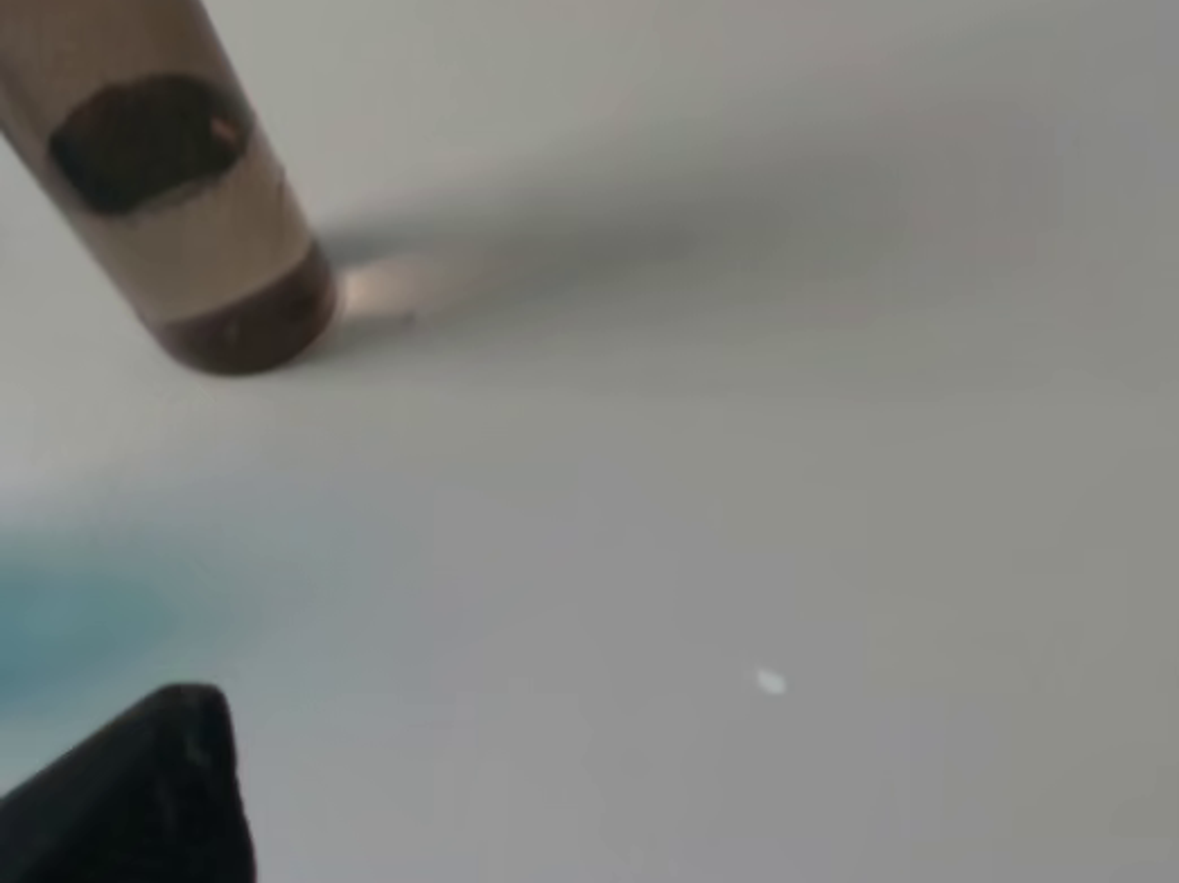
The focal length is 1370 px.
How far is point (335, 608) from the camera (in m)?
0.380
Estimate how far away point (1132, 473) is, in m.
0.396
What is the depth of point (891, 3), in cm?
51.2
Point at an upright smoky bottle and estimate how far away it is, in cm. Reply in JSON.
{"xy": [170, 165], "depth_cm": 35.6}
